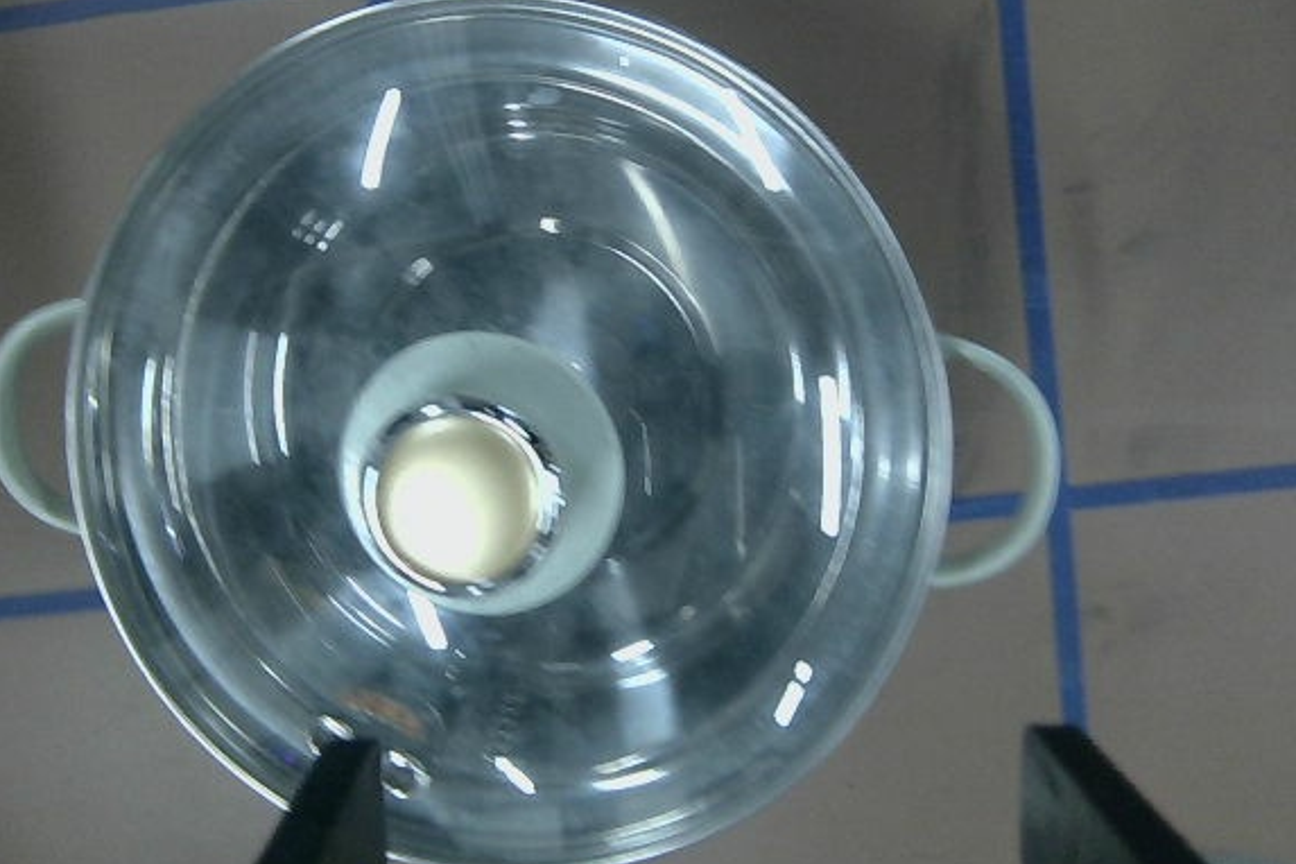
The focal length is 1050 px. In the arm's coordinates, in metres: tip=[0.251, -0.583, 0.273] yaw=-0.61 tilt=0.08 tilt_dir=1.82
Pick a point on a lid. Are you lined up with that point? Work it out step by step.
Lid: at (602, 437)
Spot straight below the gripper: (689, 525)
Offset right in the picture ≈ -0.023 m
Offset up in the picture ≈ 0.035 m
Picture right, in the arm's axes = (cos(yaw), sin(yaw)) = (cos(-0.61), sin(-0.61)) = (0.820, -0.573)
Picture up, in the arm's axes = (-sin(yaw), cos(yaw)) = (0.573, 0.820)
Move = offset right × picture right + offset up × picture up = -0.023 × (0.820, -0.573) + 0.035 × (0.573, 0.820) = (0.001, 0.042) m
Target = tip + move = (0.251, -0.583) + (0.001, 0.042) = (0.252, -0.541) m
Distance to move = √(0.001² + 0.042²) = 0.042 m
Lined up (within 0.02 m)? 0.042 ≥ 0.02, so no
